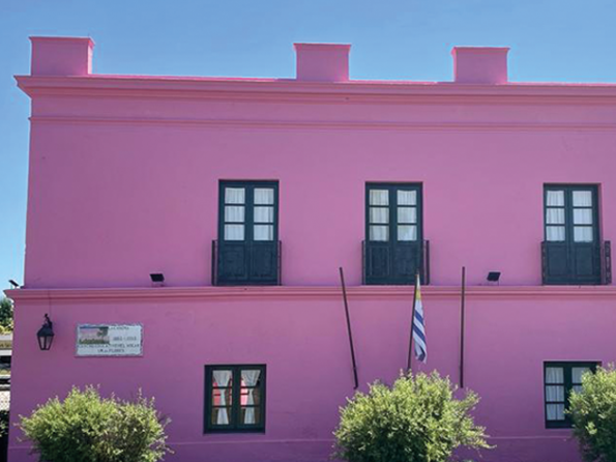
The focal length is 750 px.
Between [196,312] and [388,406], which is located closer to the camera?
[388,406]

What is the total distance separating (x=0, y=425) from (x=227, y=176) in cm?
570

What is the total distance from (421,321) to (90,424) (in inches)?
203

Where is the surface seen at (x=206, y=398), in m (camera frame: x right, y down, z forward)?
(-1.70, 2.82, 12.81)

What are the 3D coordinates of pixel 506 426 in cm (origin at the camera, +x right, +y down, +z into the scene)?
(339, 333, 1250)

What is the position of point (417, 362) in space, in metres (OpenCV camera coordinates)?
(1.87, 2.23, 12.67)

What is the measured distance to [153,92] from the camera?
13521 millimetres

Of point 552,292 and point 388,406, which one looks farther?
point 552,292

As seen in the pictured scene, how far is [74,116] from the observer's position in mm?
13530

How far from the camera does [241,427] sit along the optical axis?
41.8 ft

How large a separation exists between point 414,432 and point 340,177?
491 centimetres

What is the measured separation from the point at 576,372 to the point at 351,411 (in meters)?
4.43

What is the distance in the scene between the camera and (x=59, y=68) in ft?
44.6

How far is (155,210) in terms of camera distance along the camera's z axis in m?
13.3

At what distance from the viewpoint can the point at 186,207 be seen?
13.3 m

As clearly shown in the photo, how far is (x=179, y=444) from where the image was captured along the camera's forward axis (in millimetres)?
12547

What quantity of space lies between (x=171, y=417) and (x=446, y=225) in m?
5.72

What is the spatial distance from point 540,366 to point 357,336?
3228 mm

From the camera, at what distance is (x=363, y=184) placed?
1330 cm

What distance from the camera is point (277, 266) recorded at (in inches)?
513

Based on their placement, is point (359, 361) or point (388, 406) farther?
point (359, 361)
